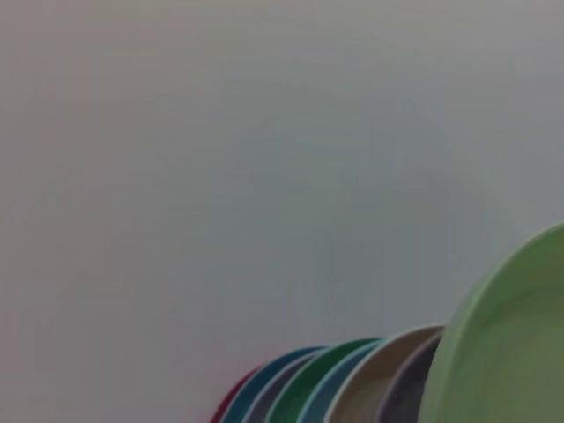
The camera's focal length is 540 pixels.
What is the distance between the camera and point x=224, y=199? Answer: 47.8 centimetres.
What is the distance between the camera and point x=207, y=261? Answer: 46.5 centimetres.
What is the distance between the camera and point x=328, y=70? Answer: 52.0 centimetres.
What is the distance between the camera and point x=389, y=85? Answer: 53.1 centimetres.
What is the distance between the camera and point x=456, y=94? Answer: 54.4 centimetres.
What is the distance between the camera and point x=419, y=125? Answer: 53.0 centimetres.
